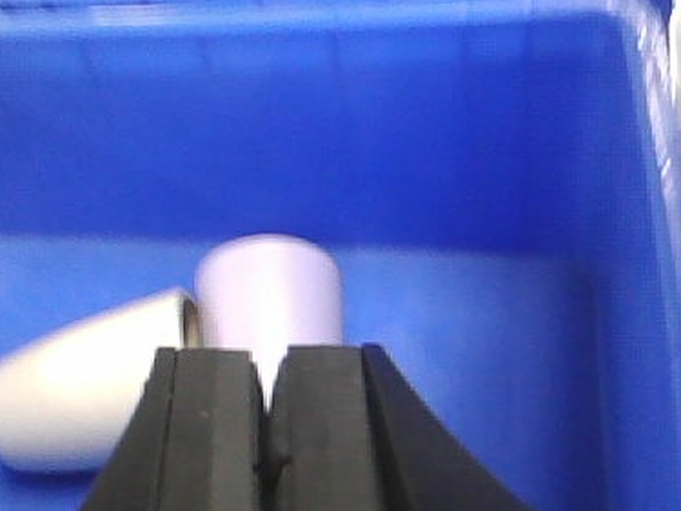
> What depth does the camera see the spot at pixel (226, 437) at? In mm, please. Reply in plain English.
The camera is separated from the spot at pixel (226, 437) by 98 millimetres.
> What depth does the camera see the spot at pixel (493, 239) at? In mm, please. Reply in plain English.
The camera is separated from the spot at pixel (493, 239) by 505 millimetres.
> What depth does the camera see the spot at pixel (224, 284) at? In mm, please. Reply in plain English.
The camera is separated from the spot at pixel (224, 284) by 426 millimetres.
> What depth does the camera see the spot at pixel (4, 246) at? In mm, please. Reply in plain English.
The camera is separated from the spot at pixel (4, 246) by 569 millimetres.
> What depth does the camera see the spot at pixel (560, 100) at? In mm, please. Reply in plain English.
The camera is separated from the spot at pixel (560, 100) by 435 millimetres.
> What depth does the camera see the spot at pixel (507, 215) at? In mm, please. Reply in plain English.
The camera is separated from the spot at pixel (507, 215) by 491 millimetres.
